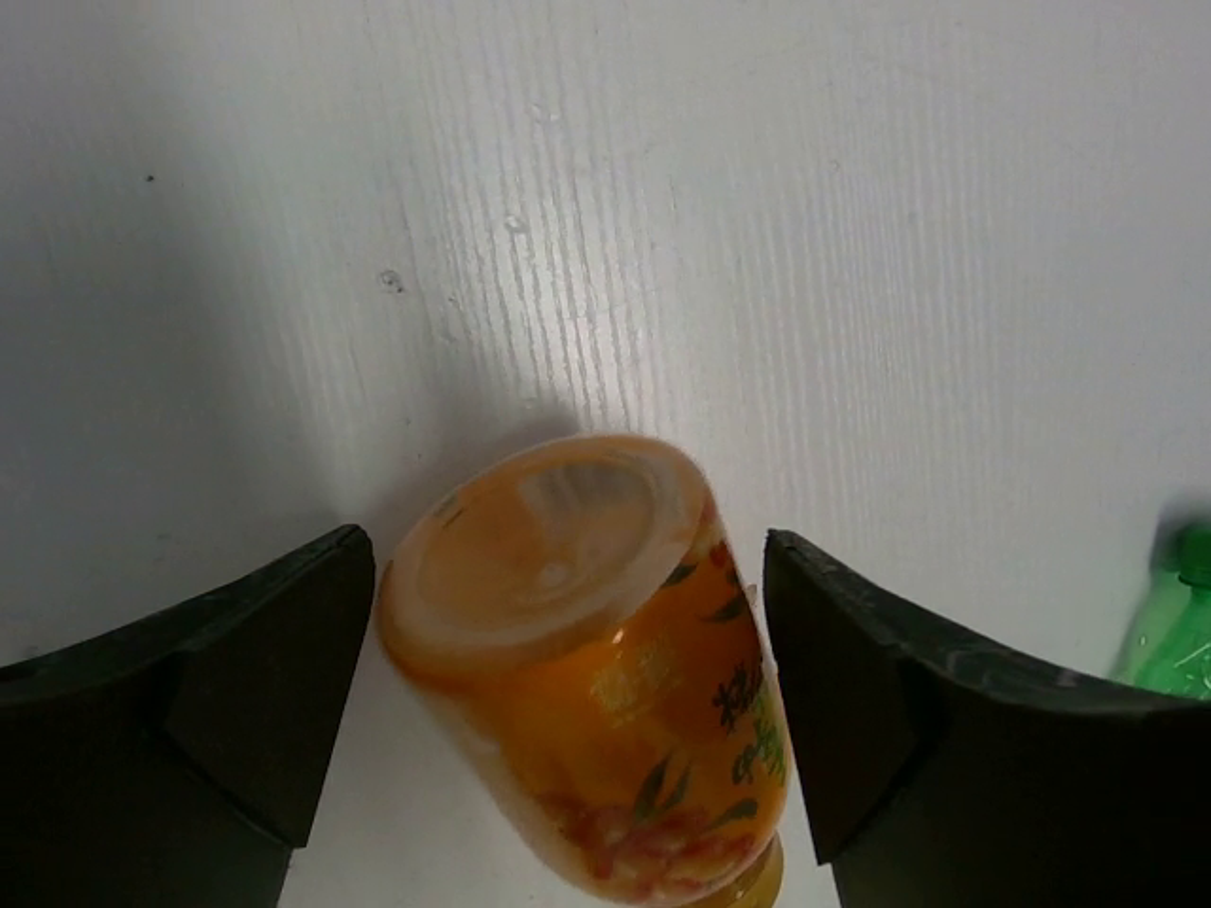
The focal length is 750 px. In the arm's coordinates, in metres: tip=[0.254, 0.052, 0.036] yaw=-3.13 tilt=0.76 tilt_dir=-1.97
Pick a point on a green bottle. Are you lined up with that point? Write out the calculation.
Green bottle: at (1175, 670)
Spot straight below the gripper: (564, 544)
Error right in the image ≈ 0.211 m
Error up in the image ≈ -0.068 m
Image right, in the arm's axes = (cos(yaw), sin(yaw)) = (cos(-3.13), sin(-3.13)) = (-1.000, -0.012)
Image up, in the arm's axes = (-sin(yaw), cos(yaw)) = (0.012, -1.000)
Move = error right × image right + error up × image up = 0.211 × (-1.000, -0.012) + (-0.068) × (0.012, -1.000) = (-0.212, 0.065) m
Goal = tip + move = (0.254, 0.052) + (-0.212, 0.065) = (0.042, 0.117) m
Length of the move = √((-0.212)² + 0.065²) = 0.222 m
Lined up (within 0.02 m)? 0.222 ≥ 0.02, so no
